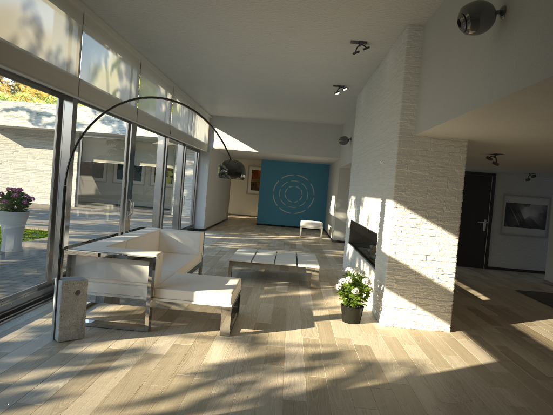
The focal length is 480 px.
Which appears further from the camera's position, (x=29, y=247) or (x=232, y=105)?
(x=232, y=105)

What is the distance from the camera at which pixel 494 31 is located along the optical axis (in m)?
2.99

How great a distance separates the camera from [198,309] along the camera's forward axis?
4154mm

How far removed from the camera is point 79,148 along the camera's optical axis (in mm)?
5287

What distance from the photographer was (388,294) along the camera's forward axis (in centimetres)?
486

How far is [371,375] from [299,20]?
347cm

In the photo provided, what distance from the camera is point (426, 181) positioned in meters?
4.82

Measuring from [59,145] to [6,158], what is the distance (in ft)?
2.93

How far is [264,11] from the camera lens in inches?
187

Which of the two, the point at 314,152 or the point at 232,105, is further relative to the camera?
the point at 314,152

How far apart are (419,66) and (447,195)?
1319mm

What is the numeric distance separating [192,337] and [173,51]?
4.08 meters

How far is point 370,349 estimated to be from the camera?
4.12 meters

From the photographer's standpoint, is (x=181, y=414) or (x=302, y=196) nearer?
(x=181, y=414)

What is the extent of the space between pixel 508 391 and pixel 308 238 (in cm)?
971

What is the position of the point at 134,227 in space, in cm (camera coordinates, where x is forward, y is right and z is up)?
(737, -219, -41)

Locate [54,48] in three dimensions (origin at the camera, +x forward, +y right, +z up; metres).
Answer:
(4.45, -2.06, 1.42)

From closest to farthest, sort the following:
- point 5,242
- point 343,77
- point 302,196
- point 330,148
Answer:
point 5,242 < point 343,77 < point 330,148 < point 302,196

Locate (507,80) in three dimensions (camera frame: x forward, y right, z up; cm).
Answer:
(274, 132, 69)

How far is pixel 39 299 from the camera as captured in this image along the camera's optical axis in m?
4.78

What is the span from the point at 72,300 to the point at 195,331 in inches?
42.3

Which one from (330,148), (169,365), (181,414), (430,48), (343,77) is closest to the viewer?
(181,414)

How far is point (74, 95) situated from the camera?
16.1 ft
